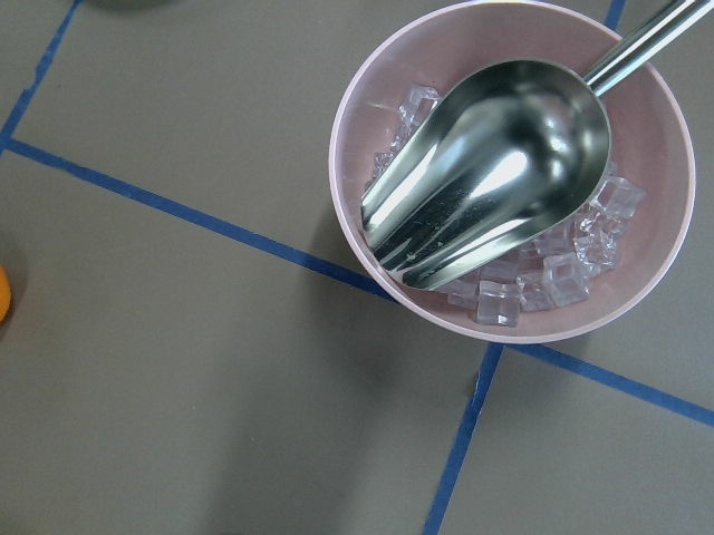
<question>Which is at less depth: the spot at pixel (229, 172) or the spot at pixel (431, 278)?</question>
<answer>The spot at pixel (431, 278)</answer>
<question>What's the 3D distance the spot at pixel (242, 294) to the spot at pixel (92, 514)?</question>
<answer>About 17.6 centimeters</answer>
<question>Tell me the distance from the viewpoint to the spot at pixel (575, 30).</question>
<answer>About 30.5 centimeters</answer>
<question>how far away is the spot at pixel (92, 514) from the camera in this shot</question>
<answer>About 34.5 centimeters</answer>
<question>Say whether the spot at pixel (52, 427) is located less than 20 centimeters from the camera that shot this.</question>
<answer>No</answer>
